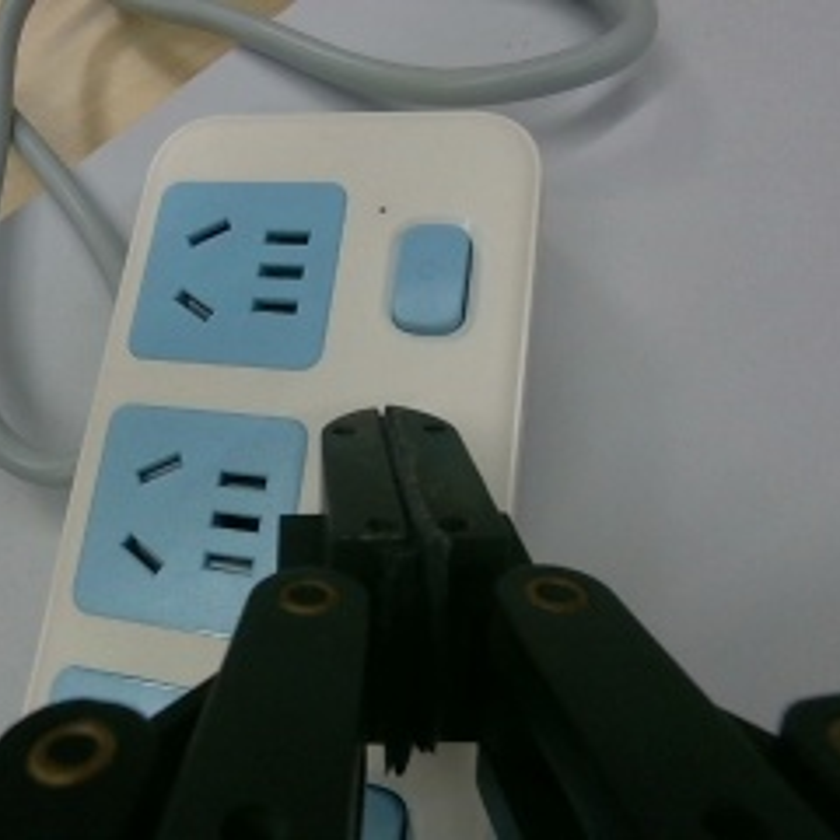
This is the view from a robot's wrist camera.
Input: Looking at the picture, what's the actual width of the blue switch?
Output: Roughly 11 millimetres
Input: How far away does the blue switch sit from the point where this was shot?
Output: Roughly 120 millimetres
